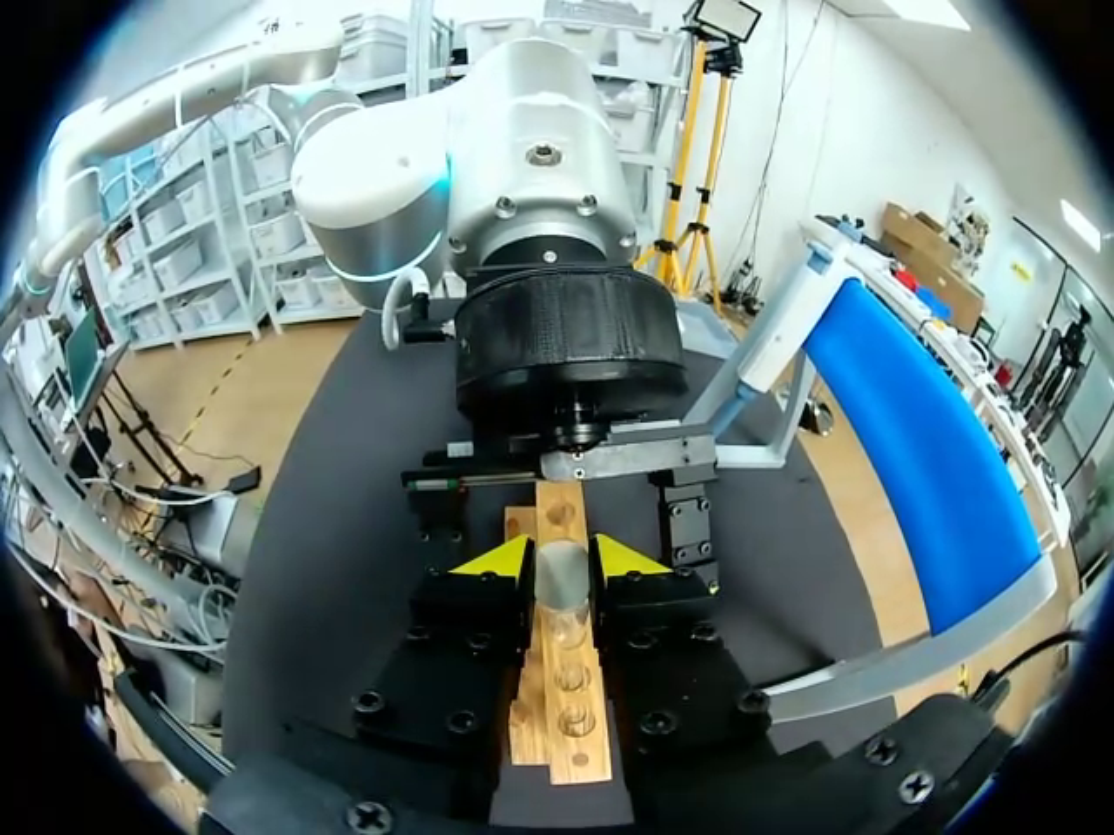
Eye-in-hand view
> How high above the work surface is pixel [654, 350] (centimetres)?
27.7
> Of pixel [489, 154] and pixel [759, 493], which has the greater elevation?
pixel [489, 154]
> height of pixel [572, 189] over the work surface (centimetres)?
29.5
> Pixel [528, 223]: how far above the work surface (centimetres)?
27.9
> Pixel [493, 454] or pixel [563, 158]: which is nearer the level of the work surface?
pixel [493, 454]
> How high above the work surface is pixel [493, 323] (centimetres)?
27.9
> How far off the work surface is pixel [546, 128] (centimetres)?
32.1
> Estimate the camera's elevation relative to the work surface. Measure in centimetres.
32.7
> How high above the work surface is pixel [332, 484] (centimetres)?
0.0
